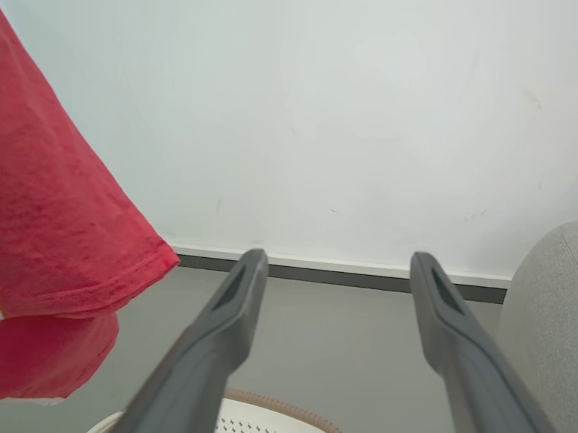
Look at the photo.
Input: Checking: how far is the spot at pixel (x=49, y=49) from my camera right now?
(a) 122.6 inches
(b) 33.2 inches
(c) 51.3 inches
(d) 79.3 inches
Output: b
Input: The spot at pixel (x=510, y=322) from the spot at pixel (x=239, y=193), distance?
(a) 23.6 inches
(b) 42.9 inches
Output: a
Input: depth from camera for the spot at pixel (x=180, y=128)
(a) 32.2 inches
(b) 16.9 inches
(c) 8.9 inches
Output: a
